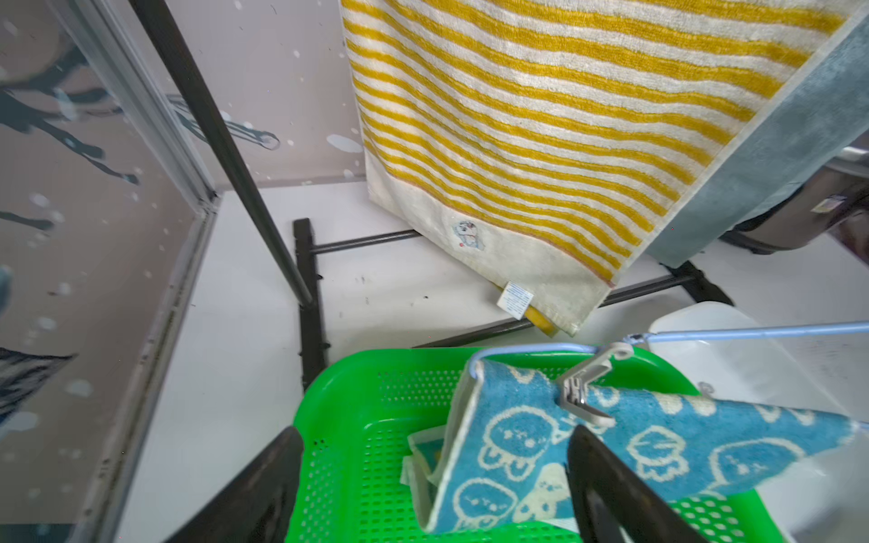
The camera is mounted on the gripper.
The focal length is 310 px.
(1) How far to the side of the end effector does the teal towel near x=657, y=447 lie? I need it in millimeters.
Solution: Right by 143 millimeters
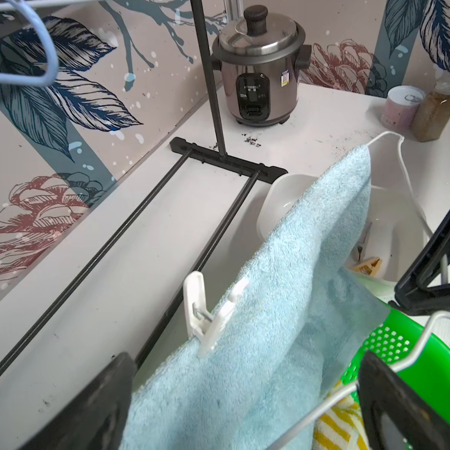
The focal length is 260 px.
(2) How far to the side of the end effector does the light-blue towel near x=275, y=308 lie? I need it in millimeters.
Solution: Right by 25 millimeters
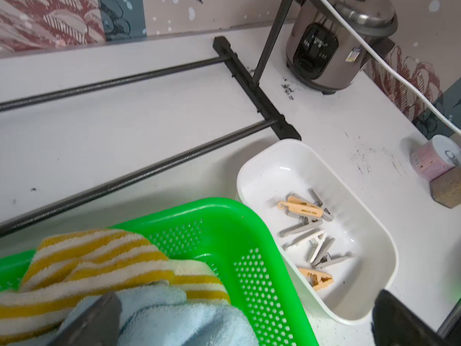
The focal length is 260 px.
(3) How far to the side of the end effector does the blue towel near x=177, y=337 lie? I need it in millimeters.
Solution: Left by 52 millimeters
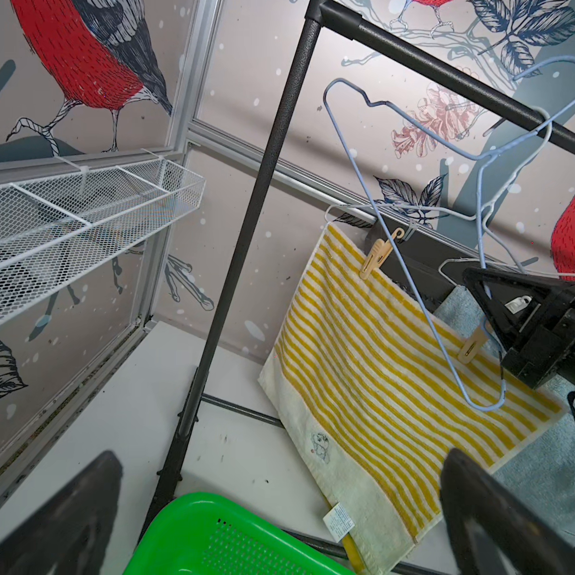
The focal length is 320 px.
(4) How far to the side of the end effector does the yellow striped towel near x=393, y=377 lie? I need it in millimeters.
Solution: Right by 148 millimeters
